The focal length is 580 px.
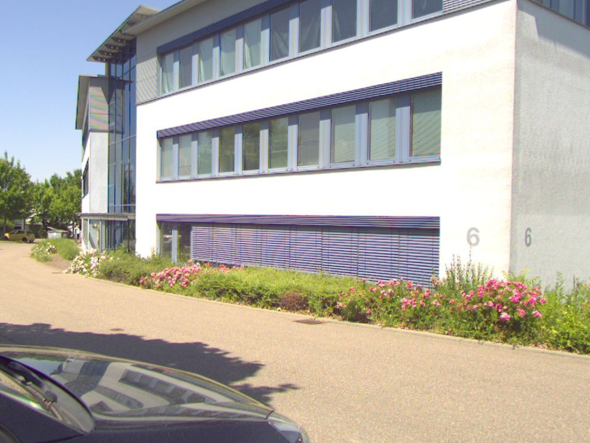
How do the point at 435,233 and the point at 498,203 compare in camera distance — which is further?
the point at 435,233

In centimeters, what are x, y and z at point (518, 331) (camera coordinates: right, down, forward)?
(323, 156, 939)

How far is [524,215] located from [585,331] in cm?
495

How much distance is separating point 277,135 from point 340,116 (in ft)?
7.35

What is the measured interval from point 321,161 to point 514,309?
8.50 m

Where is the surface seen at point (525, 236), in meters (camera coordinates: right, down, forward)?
(4.75, 0.31, 13.45)

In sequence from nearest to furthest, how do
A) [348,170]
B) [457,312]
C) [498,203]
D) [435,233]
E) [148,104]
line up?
[457,312] → [498,203] → [435,233] → [348,170] → [148,104]

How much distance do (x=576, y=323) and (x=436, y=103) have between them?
6869 millimetres

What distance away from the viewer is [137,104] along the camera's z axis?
2359cm

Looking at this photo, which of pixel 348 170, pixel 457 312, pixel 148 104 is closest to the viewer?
pixel 457 312

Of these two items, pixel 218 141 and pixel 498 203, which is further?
pixel 218 141

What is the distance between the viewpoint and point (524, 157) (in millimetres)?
13350

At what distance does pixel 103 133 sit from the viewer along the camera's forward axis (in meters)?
30.8

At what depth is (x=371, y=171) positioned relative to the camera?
15.6 m

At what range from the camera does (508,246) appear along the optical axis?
13180 millimetres

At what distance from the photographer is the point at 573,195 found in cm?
1508

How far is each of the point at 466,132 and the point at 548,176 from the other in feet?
6.67

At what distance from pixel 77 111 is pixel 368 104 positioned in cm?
3199

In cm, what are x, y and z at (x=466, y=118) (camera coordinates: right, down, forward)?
(367, -218, 1378)

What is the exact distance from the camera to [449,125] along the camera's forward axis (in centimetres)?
1408

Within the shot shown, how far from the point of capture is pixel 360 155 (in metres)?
16.0

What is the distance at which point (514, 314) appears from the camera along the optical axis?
926 centimetres

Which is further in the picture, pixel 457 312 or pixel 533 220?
pixel 533 220
